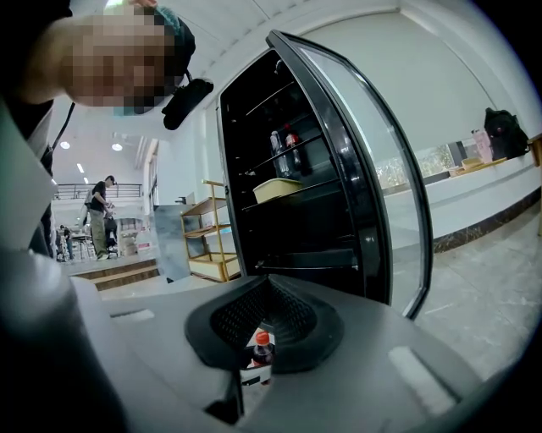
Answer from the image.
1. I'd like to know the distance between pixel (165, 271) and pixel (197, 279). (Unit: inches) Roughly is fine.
16 in
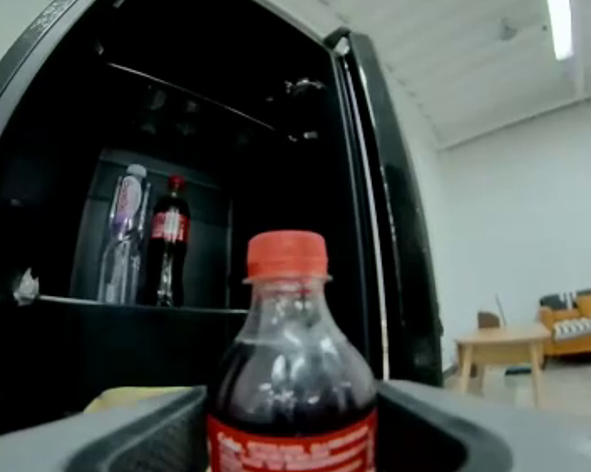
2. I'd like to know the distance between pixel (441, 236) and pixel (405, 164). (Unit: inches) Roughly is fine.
102 in
